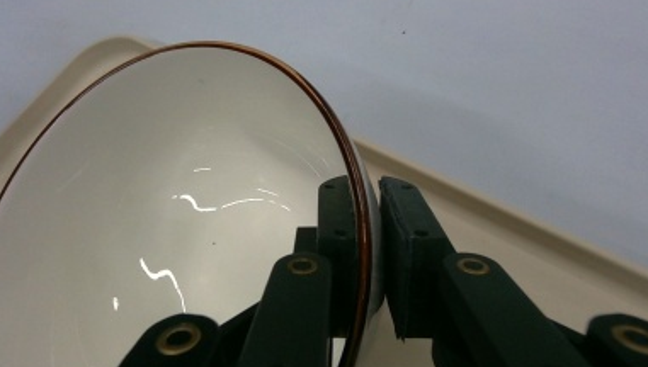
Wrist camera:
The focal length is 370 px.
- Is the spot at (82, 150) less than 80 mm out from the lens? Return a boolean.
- False
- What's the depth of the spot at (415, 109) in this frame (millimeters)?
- Approximately 175 mm
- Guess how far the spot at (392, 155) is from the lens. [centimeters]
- Approximately 15.8 cm
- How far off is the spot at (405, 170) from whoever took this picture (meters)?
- Approximately 0.155 m
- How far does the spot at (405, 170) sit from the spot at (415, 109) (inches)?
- Approximately 1.4 in
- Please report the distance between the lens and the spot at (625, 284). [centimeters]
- Approximately 12.0 cm
